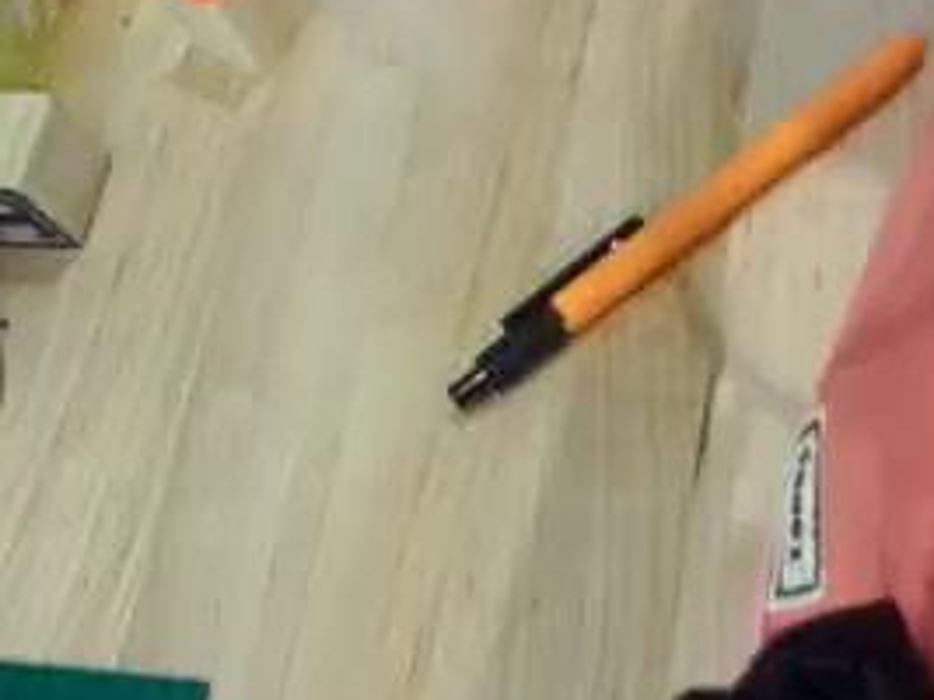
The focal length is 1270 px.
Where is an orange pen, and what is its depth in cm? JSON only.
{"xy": [648, 246], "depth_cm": 30.5}
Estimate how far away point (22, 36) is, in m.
0.37
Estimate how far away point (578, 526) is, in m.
0.29
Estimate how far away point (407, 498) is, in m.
0.31
